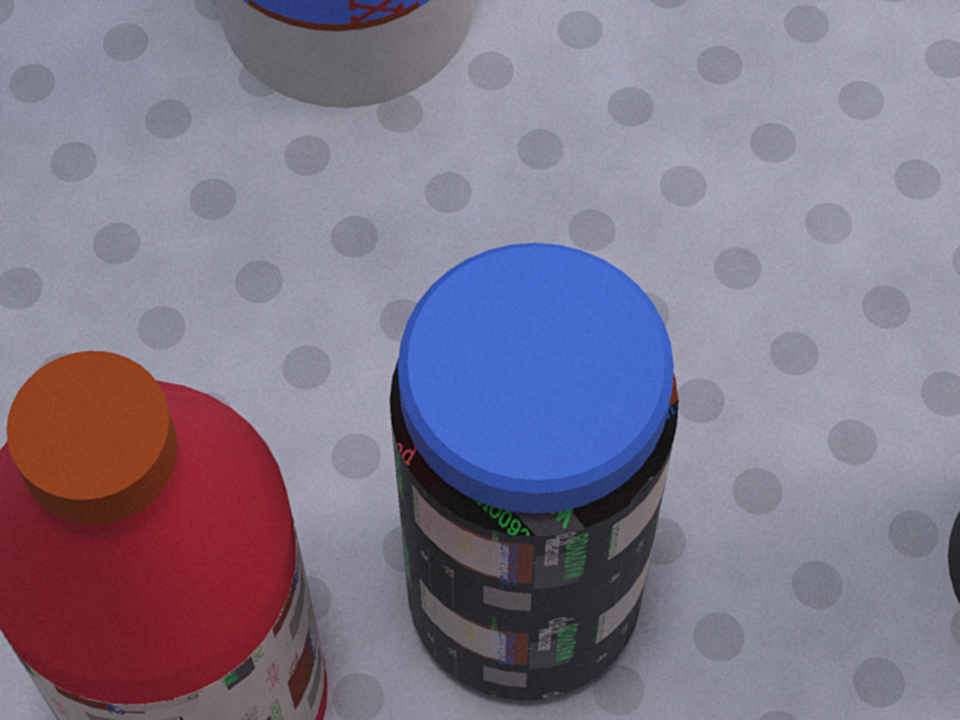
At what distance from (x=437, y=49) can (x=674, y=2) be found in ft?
0.25

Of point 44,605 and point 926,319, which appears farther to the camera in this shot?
point 926,319

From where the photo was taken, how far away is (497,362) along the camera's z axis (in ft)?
1.46

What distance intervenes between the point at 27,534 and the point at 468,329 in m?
0.10

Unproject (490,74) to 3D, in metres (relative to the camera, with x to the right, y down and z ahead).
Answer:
(0.003, -0.083, 0.645)

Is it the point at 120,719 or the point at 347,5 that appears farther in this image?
the point at 347,5

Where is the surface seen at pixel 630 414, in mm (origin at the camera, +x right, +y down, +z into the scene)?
(30, 11, 441)

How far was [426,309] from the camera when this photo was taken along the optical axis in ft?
1.48

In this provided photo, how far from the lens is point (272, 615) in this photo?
0.46m

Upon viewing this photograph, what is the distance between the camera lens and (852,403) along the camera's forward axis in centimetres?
60.1

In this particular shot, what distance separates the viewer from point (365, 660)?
57.1cm

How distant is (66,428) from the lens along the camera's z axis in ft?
1.34

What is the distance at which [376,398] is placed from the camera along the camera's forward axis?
1.974 feet

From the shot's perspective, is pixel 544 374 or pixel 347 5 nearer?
pixel 544 374

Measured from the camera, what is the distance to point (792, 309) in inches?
24.13

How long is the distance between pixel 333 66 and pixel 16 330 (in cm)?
11.5

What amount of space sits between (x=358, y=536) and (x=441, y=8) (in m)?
0.15

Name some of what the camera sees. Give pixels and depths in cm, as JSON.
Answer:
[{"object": "bottle", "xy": [150, 553], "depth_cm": 42.6}]
